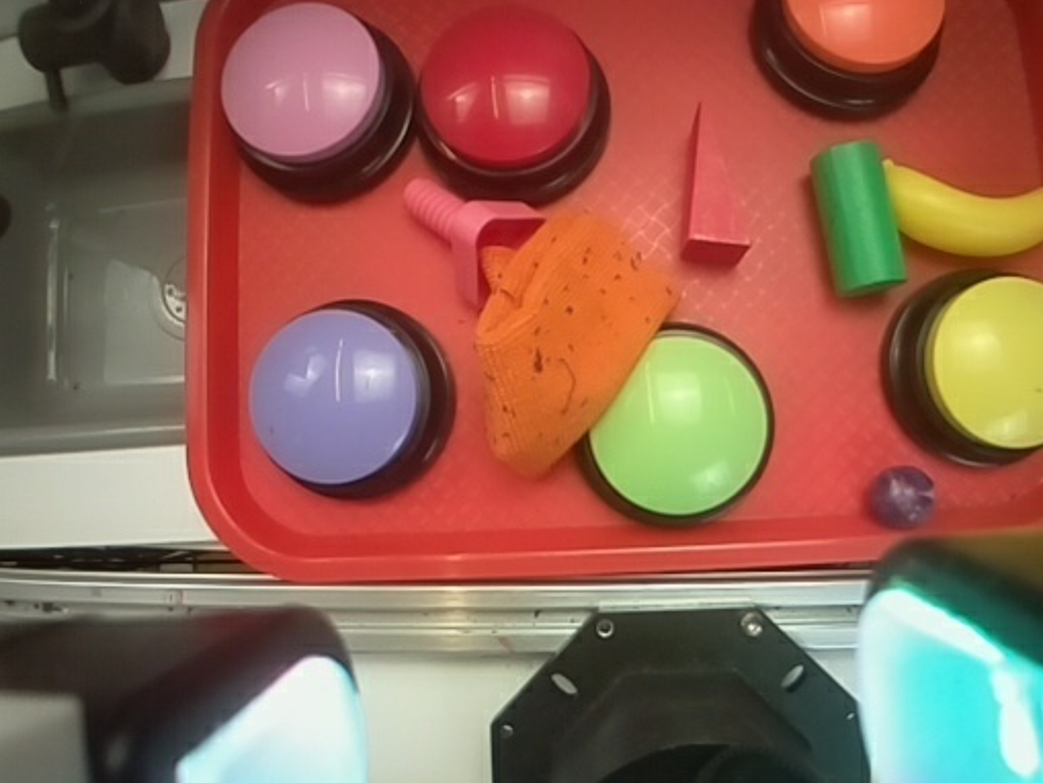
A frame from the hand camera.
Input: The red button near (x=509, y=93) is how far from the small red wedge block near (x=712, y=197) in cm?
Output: ~9.2 cm
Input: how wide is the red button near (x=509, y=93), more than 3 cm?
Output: yes
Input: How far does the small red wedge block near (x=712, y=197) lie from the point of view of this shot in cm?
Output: ~27.3 cm
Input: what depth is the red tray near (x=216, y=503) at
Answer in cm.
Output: ~28.9 cm
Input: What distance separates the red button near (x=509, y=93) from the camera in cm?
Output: ~27.0 cm
